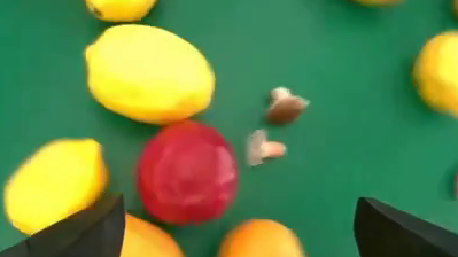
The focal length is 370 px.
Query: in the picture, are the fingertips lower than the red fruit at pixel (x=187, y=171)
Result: yes
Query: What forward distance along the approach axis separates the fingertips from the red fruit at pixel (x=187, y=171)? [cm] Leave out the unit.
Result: 10.6
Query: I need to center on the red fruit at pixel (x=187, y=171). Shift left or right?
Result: left
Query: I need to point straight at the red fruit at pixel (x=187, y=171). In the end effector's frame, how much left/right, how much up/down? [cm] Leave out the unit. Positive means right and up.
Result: [-1.8, -2.9]
